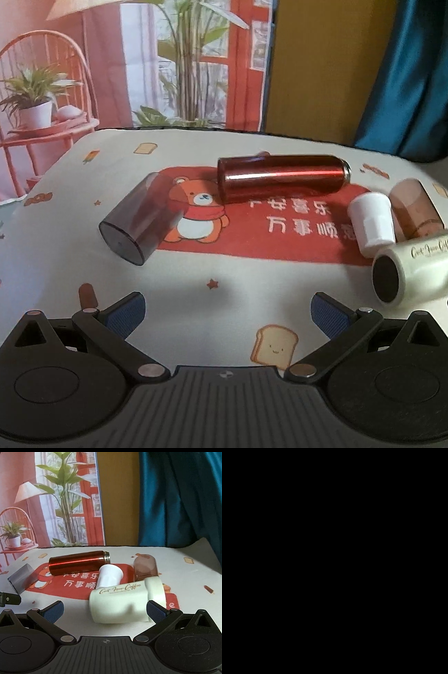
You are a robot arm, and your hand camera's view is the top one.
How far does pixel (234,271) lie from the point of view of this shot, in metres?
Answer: 0.284 metres
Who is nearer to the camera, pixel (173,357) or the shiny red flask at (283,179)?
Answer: pixel (173,357)
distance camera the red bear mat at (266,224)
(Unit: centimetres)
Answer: 33.7 centimetres
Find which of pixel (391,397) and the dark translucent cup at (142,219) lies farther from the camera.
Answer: the dark translucent cup at (142,219)
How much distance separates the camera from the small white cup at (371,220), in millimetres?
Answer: 281 millimetres
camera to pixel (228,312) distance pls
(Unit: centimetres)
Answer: 24.8 centimetres
